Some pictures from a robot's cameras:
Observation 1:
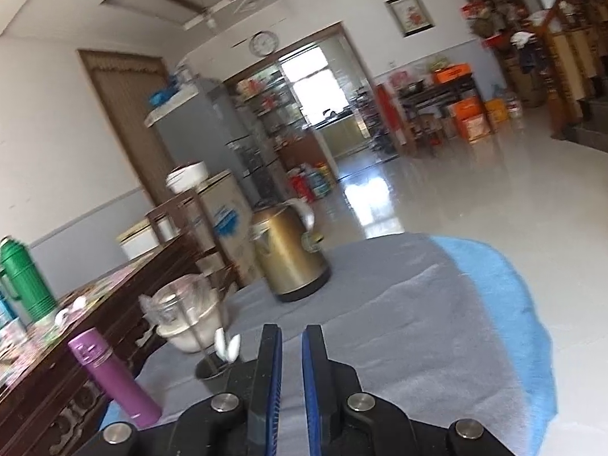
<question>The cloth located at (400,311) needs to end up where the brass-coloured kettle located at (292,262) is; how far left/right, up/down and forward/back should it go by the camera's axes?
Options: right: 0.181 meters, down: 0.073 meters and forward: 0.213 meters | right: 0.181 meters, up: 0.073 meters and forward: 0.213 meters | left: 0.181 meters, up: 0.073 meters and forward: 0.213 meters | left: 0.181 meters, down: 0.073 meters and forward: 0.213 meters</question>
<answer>left: 0.181 meters, up: 0.073 meters and forward: 0.213 meters</answer>
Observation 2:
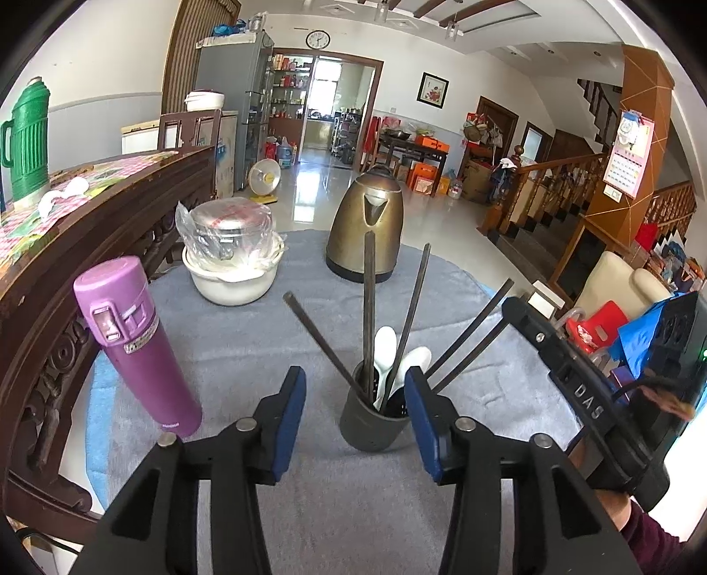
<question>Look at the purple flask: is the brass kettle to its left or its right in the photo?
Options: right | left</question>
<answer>right</answer>
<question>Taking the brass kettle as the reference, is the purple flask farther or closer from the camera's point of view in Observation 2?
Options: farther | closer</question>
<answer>closer</answer>
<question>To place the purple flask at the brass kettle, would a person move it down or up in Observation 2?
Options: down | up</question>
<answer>up</answer>
